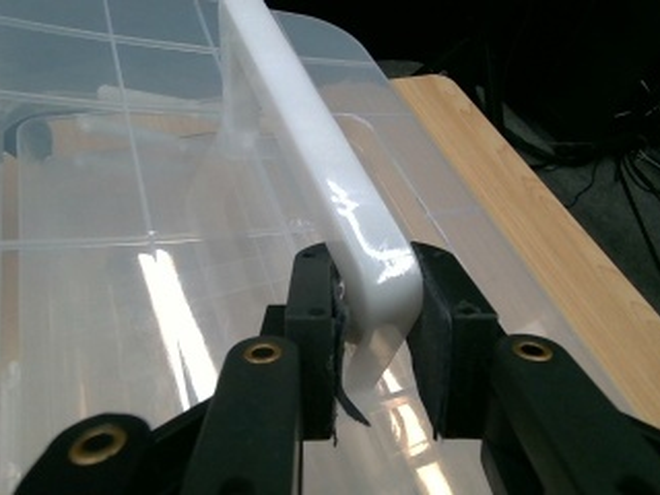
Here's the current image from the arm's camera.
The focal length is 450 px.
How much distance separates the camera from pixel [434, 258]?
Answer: Approx. 97 millimeters
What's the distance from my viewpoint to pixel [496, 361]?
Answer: Approx. 71 millimeters
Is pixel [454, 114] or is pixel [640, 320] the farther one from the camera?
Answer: Pixel [454, 114]
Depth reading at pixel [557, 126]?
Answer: Approx. 1494 millimeters
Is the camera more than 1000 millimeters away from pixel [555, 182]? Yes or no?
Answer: Yes
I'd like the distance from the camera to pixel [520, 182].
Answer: Approx. 474 millimeters
